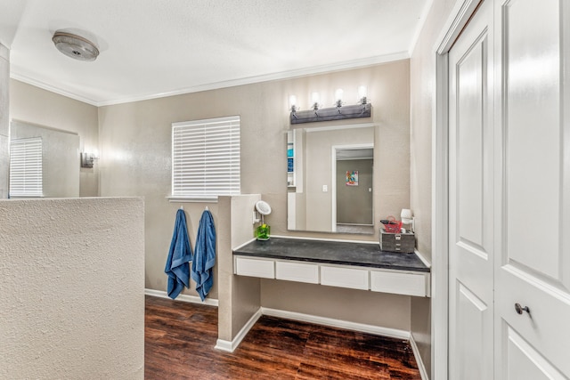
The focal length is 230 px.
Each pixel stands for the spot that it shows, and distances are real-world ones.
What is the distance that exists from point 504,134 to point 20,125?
4003 millimetres

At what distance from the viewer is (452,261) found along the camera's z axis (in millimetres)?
1290

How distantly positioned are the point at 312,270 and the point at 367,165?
3.67 ft

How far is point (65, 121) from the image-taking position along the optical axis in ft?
9.21

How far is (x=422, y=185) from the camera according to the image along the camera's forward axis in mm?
1657

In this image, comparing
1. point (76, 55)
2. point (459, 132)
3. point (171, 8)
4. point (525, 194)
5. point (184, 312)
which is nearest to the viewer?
point (525, 194)

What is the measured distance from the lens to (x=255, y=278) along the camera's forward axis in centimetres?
236

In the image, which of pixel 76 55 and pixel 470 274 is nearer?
pixel 470 274

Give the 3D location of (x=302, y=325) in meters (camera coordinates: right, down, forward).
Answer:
(0.17, 1.35, 2.25)

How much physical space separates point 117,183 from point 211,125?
1646mm

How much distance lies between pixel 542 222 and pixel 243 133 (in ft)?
7.83

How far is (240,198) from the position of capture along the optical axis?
2.08 m

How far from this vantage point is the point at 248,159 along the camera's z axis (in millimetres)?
2551

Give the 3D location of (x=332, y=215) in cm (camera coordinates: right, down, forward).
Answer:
(48, 26, 226)

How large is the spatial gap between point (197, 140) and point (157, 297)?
2078 millimetres

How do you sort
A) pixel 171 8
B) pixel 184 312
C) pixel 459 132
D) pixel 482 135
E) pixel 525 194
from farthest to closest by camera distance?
pixel 184 312 > pixel 171 8 > pixel 459 132 > pixel 482 135 > pixel 525 194

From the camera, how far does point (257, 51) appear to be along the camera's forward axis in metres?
2.04

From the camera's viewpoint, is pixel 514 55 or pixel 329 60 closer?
pixel 514 55

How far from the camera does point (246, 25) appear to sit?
1.72m

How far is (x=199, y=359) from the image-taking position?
5.95ft

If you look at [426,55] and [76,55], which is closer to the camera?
[426,55]

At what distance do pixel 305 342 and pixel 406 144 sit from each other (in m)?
1.99

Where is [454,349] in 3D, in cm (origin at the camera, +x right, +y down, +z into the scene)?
(95, 89, 126)
